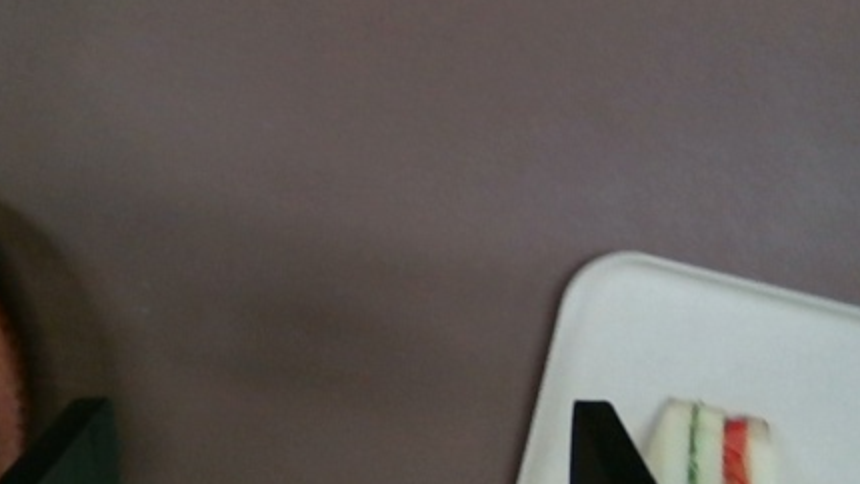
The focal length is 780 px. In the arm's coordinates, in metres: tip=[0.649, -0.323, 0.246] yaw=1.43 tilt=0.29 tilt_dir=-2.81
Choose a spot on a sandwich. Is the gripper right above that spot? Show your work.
Sandwich: pixel (721, 465)
Going straight down, the gripper lands at: (444, 303)
Error right in the image ≈ 0.133 m
Error up in the image ≈ -0.078 m
Image right, in the arm's axes = (cos(yaw), sin(yaw)) = (cos(1.43), sin(1.43)) = (0.140, 0.990)
Image up, in the arm's axes = (-sin(yaw), cos(yaw)) = (-0.990, 0.140)
Move = error right × image right + error up × image up = 0.133 × (0.140, 0.990) + (-0.078) × (-0.990, 0.140) = (0.096, 0.121) m
Target = tip + move = (0.649, -0.323) + (0.096, 0.121) = (0.745, -0.202) m
Length of the move = √(0.096² + 0.121²) = 0.154 m
Lined up (within 0.02 m)? 0.154 ≥ 0.02, so no
